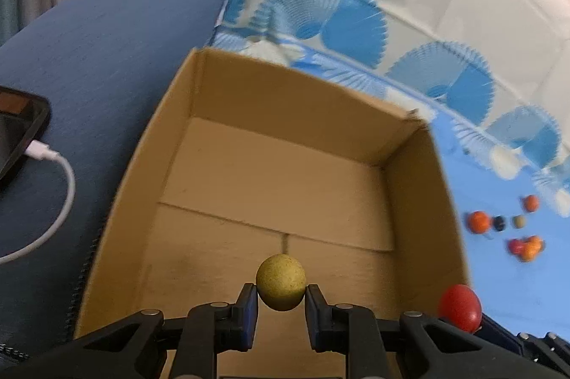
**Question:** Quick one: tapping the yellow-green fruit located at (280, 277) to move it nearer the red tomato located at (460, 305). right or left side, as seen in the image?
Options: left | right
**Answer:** left

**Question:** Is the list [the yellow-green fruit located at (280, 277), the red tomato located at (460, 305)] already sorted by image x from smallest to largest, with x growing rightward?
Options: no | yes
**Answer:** yes

